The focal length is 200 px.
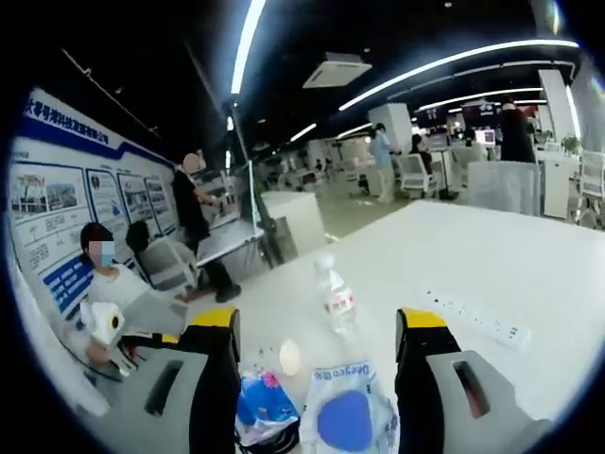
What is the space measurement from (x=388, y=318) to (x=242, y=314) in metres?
0.386

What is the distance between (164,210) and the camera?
11.147ft

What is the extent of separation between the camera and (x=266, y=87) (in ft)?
9.958

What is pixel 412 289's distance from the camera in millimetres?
413

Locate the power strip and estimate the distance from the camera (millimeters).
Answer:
[473, 317], 261 millimeters

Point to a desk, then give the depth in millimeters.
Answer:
[223, 245], 679 millimeters

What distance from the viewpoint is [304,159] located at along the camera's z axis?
5331 mm

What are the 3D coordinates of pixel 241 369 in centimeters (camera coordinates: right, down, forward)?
(-14.8, 30.1, 30.4)

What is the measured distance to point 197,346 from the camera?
5.8 cm

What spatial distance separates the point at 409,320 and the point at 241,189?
836mm

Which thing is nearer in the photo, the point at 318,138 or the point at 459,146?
the point at 459,146

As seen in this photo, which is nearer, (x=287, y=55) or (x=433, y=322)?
(x=433, y=322)

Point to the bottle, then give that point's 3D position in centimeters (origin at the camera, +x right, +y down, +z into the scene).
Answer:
(336, 292), at (3.7, 12.3, 32.7)

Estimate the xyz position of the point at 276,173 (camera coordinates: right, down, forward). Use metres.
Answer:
(-1.003, -1.269, 5.182)

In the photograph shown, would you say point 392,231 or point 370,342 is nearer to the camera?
point 370,342

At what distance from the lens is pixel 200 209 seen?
2.359 meters

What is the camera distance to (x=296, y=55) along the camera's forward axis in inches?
89.40

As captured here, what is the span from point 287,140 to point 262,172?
1140mm

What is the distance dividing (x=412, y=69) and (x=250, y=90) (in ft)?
10.782

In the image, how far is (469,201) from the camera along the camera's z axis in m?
0.849
